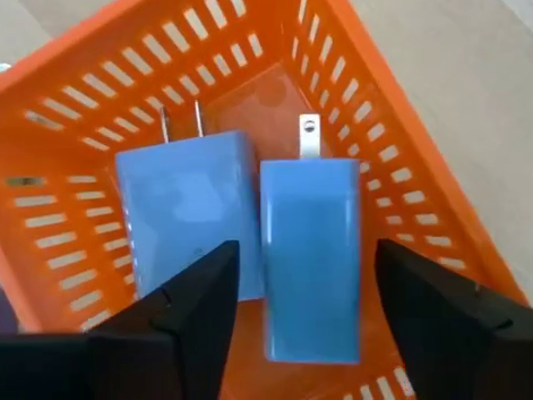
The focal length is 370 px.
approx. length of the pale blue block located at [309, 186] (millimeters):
52
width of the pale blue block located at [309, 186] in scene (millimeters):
24
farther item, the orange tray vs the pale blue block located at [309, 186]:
orange tray
